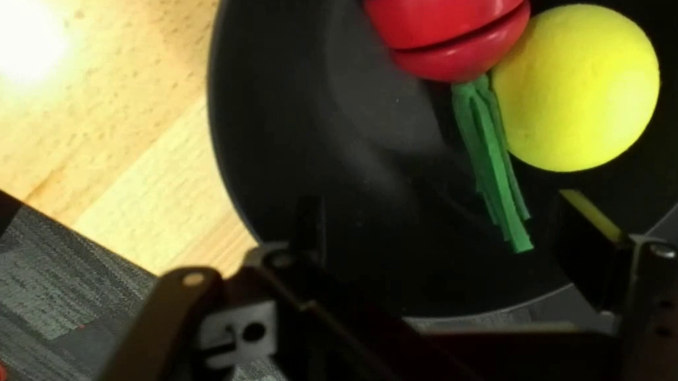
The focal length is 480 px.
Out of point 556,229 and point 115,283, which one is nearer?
point 556,229

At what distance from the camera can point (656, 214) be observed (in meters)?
0.203

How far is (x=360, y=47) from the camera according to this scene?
209 millimetres

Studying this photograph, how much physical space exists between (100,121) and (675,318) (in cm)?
22.2

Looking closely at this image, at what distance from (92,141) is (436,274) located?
0.165 m

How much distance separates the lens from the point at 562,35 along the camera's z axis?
0.593 feet

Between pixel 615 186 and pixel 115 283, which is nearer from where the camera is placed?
pixel 615 186

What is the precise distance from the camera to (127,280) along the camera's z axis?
128.9cm

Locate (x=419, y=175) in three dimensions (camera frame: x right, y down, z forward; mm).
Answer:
(40, -7, 236)

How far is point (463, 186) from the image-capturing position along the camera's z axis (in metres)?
0.237

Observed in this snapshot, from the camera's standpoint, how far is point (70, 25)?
20.2 cm

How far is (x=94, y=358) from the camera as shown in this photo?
1.425 meters

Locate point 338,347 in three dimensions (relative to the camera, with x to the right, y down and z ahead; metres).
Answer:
(0.000, 0.028, 0.087)

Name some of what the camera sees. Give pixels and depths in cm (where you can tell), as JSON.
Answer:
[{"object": "smooth yellow ball", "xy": [577, 89]}, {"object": "glossy red toy radish", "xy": [452, 24], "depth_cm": 17.3}]

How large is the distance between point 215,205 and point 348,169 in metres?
0.073

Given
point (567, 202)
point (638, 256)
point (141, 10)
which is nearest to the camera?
point (638, 256)

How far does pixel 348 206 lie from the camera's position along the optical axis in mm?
217

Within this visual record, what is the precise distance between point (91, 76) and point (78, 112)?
0.018 metres
